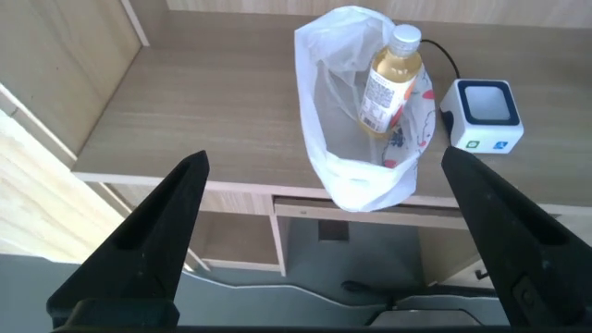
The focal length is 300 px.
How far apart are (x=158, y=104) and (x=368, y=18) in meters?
0.405

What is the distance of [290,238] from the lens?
117.6 cm

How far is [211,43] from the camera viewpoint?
0.673 meters

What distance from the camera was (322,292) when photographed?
1072 millimetres

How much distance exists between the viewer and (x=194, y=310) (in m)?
1.045

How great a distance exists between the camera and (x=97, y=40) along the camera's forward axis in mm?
536

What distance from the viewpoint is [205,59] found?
2.110 feet

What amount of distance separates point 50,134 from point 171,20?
15.79 inches

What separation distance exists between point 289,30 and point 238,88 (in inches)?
8.43

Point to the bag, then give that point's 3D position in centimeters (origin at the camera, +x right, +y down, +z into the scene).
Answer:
(356, 139), at (10.8, -5.9, 52.8)

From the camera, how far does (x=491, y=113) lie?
485 mm

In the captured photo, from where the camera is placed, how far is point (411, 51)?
1.322 ft

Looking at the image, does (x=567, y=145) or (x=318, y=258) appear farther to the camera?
(x=318, y=258)

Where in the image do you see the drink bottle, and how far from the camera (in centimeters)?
(388, 79), 43.1 centimeters

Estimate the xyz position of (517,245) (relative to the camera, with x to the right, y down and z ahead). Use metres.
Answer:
(0.063, 0.020, 0.086)

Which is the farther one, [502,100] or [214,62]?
[214,62]

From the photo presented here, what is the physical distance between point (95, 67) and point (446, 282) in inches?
41.50

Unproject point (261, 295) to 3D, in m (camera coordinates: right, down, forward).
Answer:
(-0.111, 0.420, 1.070)

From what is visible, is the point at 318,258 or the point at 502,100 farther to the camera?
the point at 318,258
